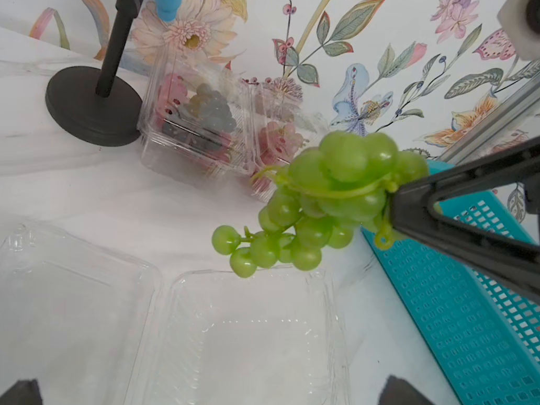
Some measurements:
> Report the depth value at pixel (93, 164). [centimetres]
33.8 centimetres
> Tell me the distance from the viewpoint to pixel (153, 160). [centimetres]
36.6 centimetres
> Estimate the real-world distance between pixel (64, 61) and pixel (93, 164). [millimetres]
158 millimetres
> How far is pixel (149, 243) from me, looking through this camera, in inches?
12.7 inches
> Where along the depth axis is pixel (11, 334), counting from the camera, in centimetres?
21.5 centimetres
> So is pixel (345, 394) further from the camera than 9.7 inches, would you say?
yes
